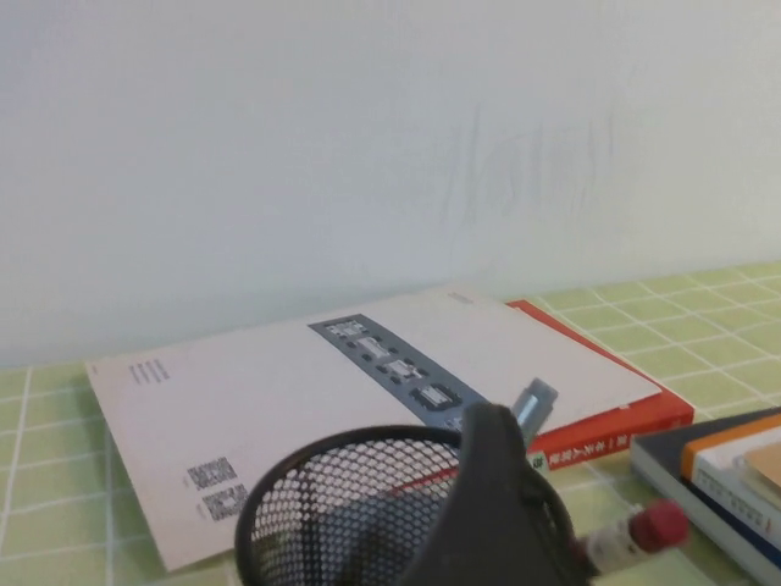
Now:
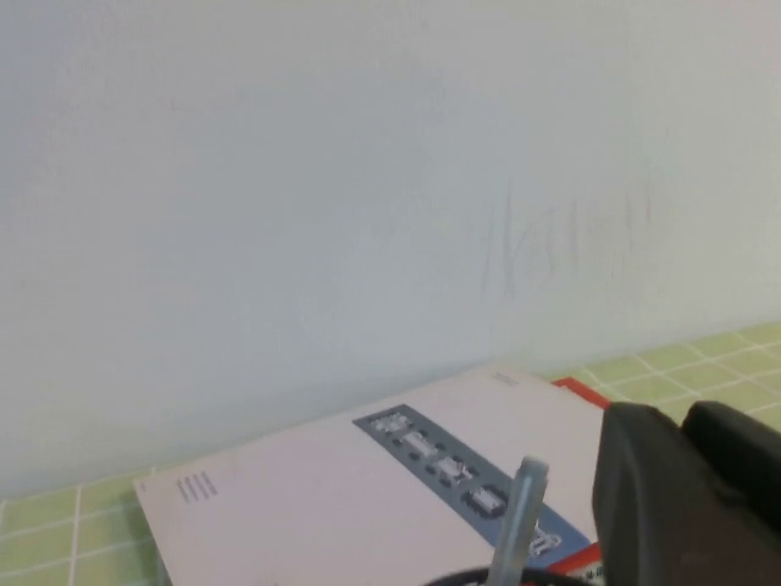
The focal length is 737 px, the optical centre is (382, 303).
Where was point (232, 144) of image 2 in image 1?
[205, 30]
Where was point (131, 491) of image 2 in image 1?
[83, 375]
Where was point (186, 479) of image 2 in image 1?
[138, 364]
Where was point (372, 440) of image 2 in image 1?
[326, 341]
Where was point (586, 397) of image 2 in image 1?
[537, 318]
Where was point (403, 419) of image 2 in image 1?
[358, 326]
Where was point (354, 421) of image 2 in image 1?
[309, 325]
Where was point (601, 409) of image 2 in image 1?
[550, 328]
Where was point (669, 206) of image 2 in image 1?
[635, 143]
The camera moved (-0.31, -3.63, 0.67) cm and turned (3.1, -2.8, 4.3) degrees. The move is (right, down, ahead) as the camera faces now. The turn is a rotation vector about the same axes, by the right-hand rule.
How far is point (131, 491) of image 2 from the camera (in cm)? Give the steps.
Match in image 1: (83, 375)
Lens distortion: small
Without the rotation = (83, 375) rotated by (-3.1, 2.8, -4.3) degrees = (130, 435)
Parallax in y = 435 - 491 = -56 px
Pixels from centre = 435 - 303 = 132 px
Depth = (focal length × move down - pixels from centre × move ahead) / parallax = (737 × (-3.63) - 132 × 0.67) / (-56) = (-2675.31 - 88.44) / (-56) = -2763.75 / (-56) = 49.4 cm
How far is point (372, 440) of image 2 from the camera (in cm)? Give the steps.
Match in image 1: (326, 341)
Lens distortion: small
Without the rotation = (326, 341) rotated by (-3.1, 2.8, -4.3) degrees = (366, 384)
Parallax in y = 384 - 440 = -56 px
Pixels from centre = 384 - 303 = 81 px
Depth = (focal length × move down - pixels from centre × move ahead) / parallax = (737 × (-3.63) - 81 × 0.67) / (-56) = (-2675.31 - 54.27) / (-56) = -2729.58 / (-56) = 48.7 cm
